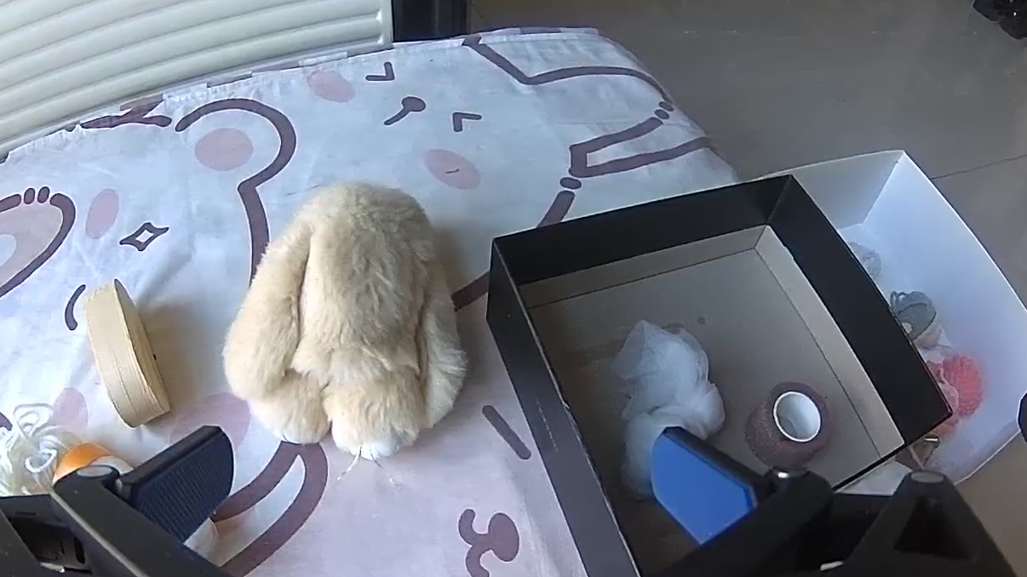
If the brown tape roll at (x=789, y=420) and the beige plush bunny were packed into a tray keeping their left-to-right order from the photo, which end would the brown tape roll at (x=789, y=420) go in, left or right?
right
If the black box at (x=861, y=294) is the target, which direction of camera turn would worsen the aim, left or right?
left
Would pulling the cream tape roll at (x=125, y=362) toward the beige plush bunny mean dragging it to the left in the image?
no
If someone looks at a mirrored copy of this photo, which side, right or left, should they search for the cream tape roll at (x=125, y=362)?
right
